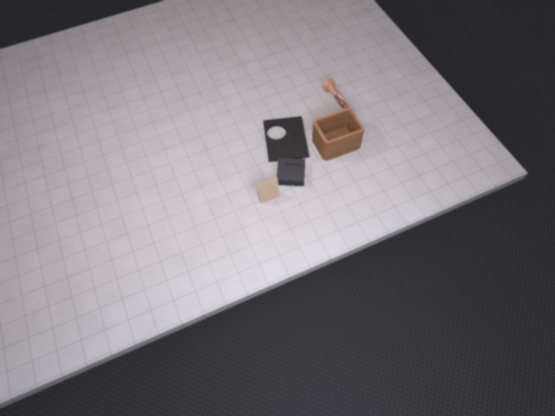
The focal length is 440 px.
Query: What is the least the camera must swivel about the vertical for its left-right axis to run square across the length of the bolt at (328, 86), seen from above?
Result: about 24 deg
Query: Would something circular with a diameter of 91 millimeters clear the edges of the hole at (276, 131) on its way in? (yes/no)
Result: no
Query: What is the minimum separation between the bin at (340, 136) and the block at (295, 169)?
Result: about 48 millimeters
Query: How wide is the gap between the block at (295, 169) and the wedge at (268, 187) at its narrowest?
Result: about 21 millimeters
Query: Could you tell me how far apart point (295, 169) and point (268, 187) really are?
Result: about 95 millimeters
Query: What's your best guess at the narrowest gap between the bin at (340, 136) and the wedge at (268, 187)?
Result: about 153 millimeters
